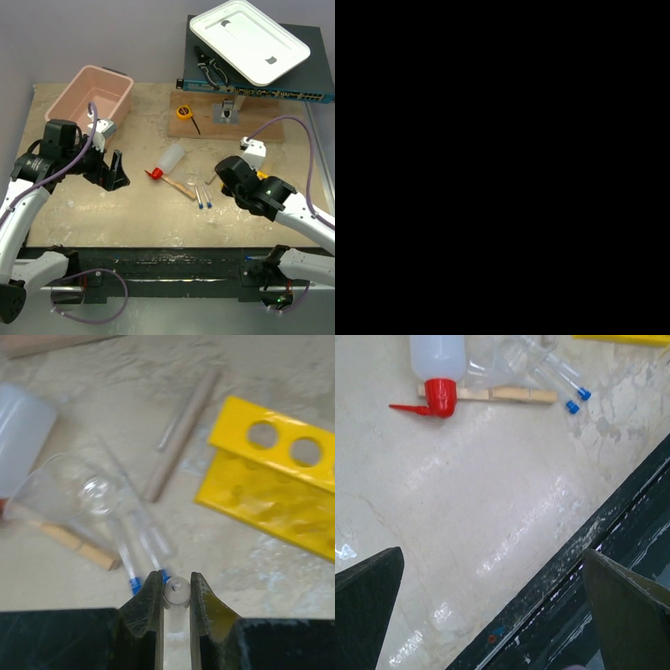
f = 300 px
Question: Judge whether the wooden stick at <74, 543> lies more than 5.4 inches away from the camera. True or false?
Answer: true

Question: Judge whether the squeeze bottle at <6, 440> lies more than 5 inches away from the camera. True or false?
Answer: true

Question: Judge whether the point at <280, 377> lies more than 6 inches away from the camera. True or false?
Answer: true

